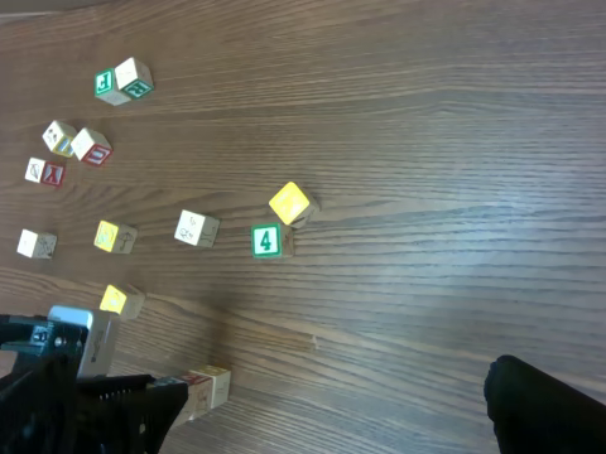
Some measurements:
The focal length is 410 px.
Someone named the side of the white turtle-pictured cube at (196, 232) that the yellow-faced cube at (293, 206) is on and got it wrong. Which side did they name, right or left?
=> left
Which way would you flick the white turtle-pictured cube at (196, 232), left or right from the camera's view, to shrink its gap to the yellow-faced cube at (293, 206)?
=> right
